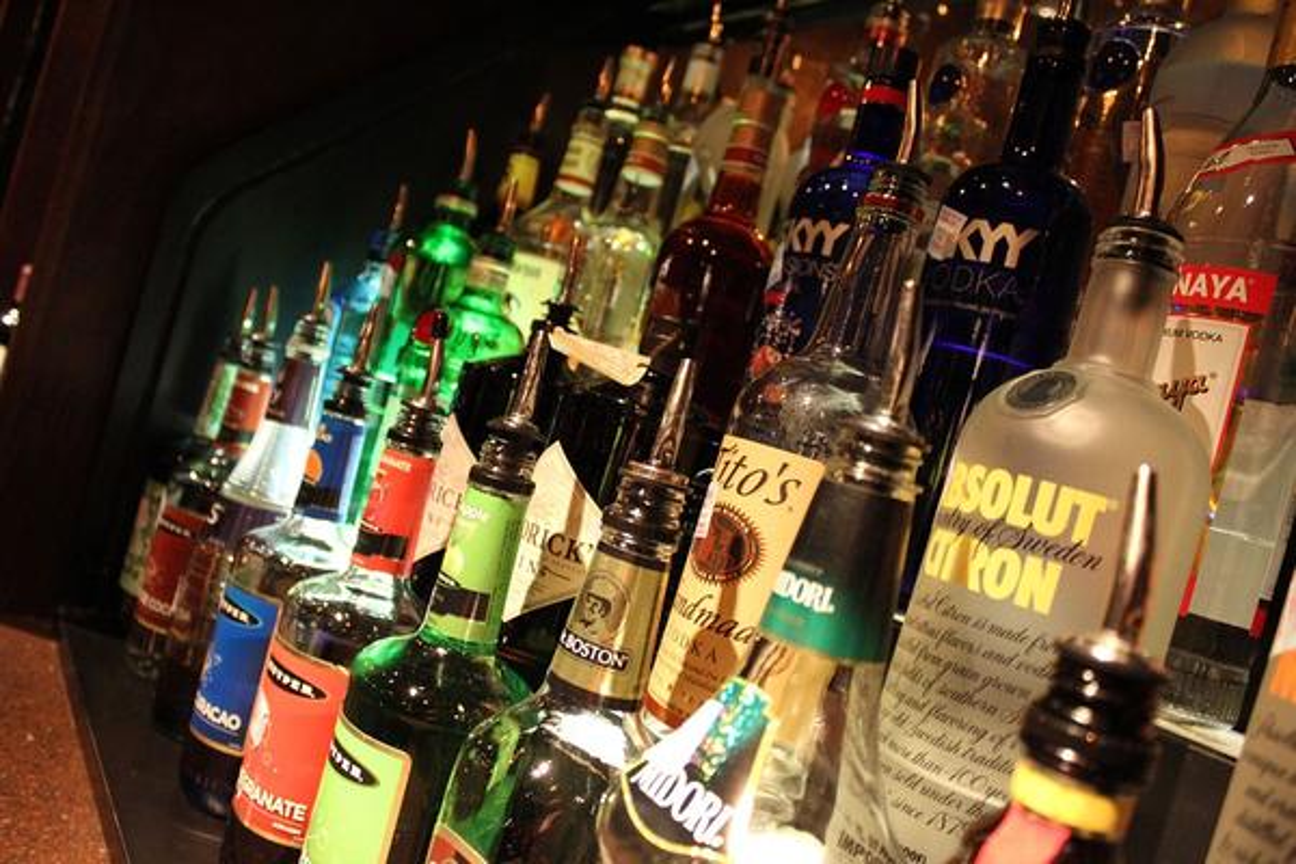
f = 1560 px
What's your best estimate of how long the red label @ (288, 744) is? Measure in inches.
4.0 inches.
So how long's the blue label @ (234, 668)? Measure in inches.
3.8 inches.
Please estimate the real-world length of the bottle label @ (729, 571), taking its longest visible dimension. Measure in inches.
5.4 inches.
Work out how far the blue label @ (234, 668) is from the camera's viewpoint. Measure in inches.
37.7 inches.
